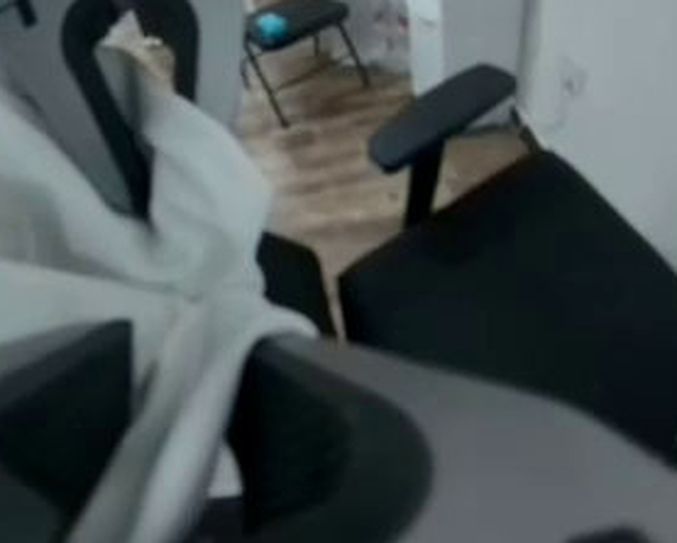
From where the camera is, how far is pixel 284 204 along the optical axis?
1.367m

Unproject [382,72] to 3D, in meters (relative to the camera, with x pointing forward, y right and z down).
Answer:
(1.652, 0.263, -0.901)

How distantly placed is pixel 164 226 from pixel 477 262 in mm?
572

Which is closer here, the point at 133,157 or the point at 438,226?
the point at 133,157

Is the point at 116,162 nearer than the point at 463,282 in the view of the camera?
Yes

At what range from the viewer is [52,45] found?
0.283 ft

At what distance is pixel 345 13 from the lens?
1.249 metres

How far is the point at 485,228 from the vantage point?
65.2 centimetres

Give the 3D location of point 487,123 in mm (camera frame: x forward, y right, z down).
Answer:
(1396, 592, -509)

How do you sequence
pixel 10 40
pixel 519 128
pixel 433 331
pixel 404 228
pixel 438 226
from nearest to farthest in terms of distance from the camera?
1. pixel 10 40
2. pixel 433 331
3. pixel 438 226
4. pixel 404 228
5. pixel 519 128

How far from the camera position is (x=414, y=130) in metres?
0.547

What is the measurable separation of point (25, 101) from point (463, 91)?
594 mm

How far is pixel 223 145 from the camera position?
12.3 centimetres

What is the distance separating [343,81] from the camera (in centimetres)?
164.7

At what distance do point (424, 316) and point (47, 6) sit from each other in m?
0.588

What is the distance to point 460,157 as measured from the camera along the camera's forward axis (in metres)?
1.370

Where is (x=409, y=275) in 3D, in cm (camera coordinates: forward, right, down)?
(63.7, 11.1, 0.7)

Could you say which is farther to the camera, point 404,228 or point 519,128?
point 519,128

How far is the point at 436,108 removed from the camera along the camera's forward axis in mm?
553

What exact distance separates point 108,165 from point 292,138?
1495 millimetres

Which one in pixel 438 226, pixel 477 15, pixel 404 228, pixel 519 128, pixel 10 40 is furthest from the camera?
pixel 519 128

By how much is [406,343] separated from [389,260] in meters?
0.141

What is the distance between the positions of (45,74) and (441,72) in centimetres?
129.1
